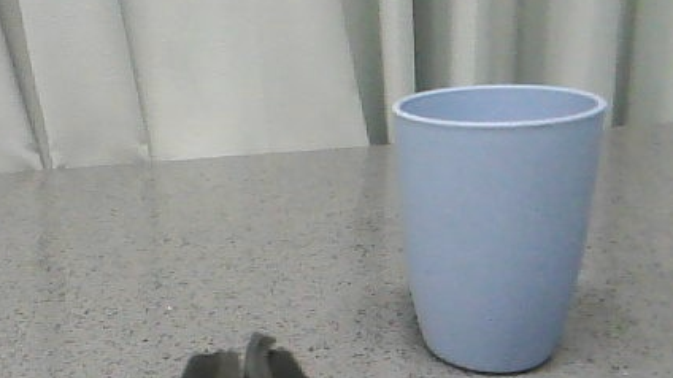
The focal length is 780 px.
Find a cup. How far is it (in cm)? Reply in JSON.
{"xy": [497, 161], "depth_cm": 27.2}
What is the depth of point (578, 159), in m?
0.276
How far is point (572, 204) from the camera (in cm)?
28.3
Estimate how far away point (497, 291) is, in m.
0.296
